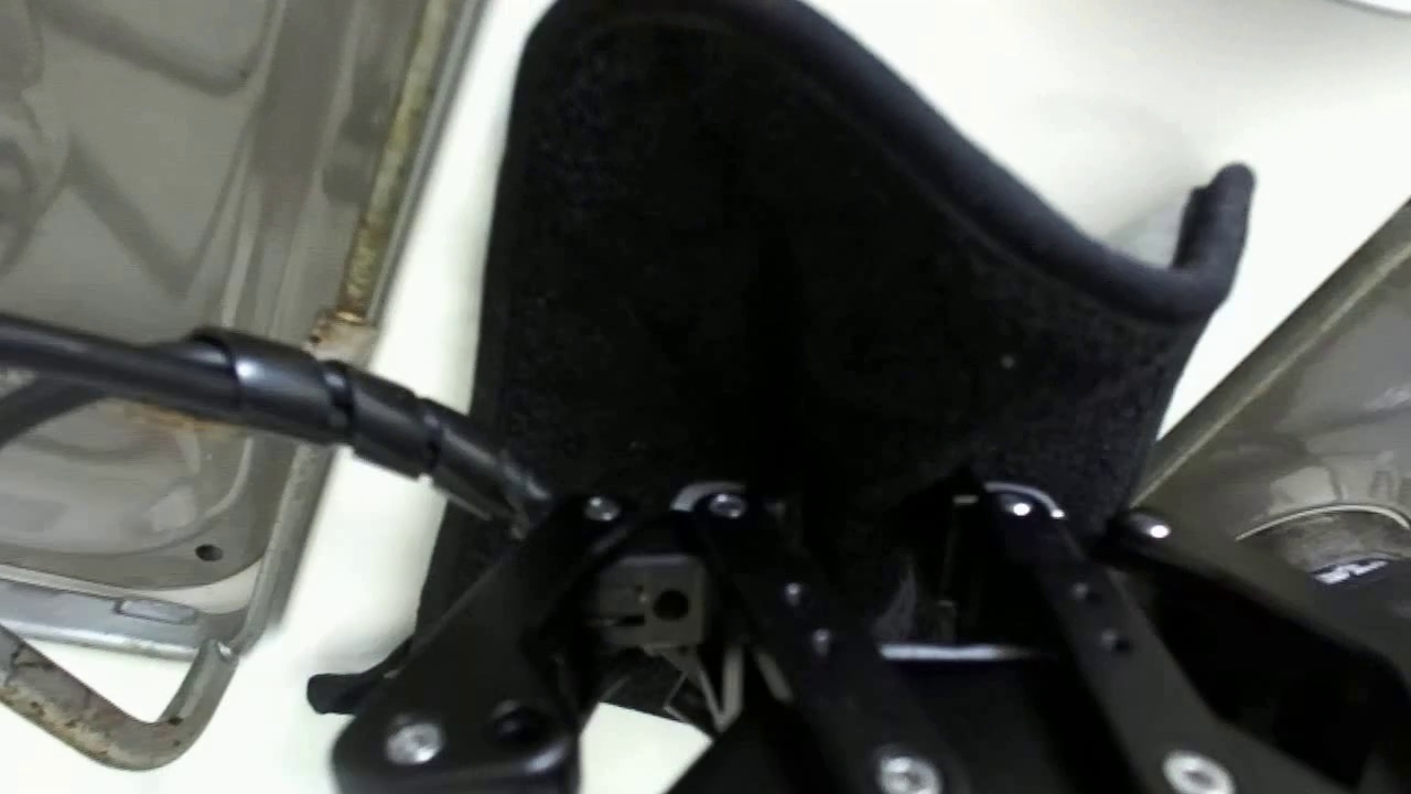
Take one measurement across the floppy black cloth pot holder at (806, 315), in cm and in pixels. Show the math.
Physical span ~ 12.1 cm
Edges: (498, 191), (1153, 435)
Span in pixels = sqrt((1153 - 498)**2 + (435 - 191)**2) = 699 px
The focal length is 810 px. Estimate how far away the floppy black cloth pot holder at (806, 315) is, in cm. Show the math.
Distance = focal length * physical span / span in pixels = 810 * 12.1 / 699 = 14.0 cm
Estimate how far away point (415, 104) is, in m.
0.123
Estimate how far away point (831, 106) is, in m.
0.119
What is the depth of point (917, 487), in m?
0.148
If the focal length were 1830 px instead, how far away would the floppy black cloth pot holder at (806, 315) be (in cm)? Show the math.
Distance = focal length * physical span / span in pixels = 1830 * 12.1 / 699 = 31.7 cm
